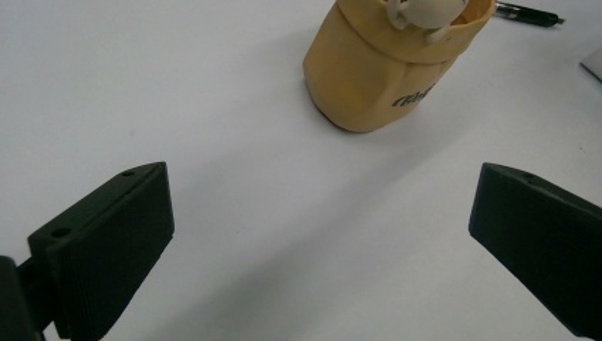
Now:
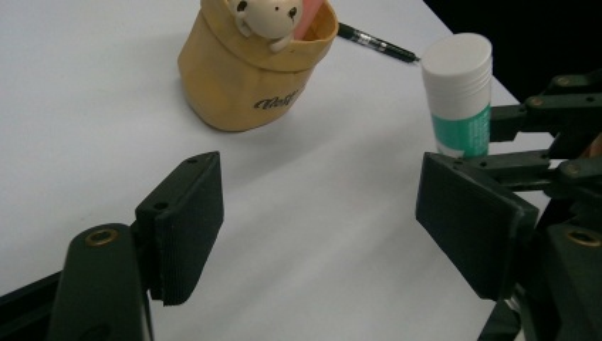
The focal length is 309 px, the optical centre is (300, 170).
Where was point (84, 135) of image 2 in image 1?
[226, 147]
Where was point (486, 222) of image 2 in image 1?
on the gripper
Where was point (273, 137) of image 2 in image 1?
[403, 134]
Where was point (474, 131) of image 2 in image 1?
moved
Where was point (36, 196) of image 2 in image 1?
[196, 210]
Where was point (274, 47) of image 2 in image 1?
[432, 37]
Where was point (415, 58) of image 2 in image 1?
[557, 21]
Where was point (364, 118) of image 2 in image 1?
[500, 103]
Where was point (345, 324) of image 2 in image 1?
out of view
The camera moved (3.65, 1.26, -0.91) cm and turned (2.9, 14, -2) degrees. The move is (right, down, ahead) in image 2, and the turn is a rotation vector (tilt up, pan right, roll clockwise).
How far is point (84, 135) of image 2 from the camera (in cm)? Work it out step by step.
Same point in image 1: (226, 147)
Lens distortion: small
Without the rotation = (226, 147) rotated by (-2.9, -14, 2) degrees = (140, 157)
Shift in x = 140 - 84 = 56 px
Pixels from centre = 140 - 300 = -160 px
Depth = (focal length × move right - pixels from centre × move ahead) / shift = (309 × 3.65 - (-160) × (-0.91)) / 56 = (1127.85 - 145.6) / 56 = 982.25 / 56 = 17.5 cm
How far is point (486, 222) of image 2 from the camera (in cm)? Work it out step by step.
Same point in image 1: it moves with the camera, so can't triangulate
Estimated depth ≈ 7.7 cm
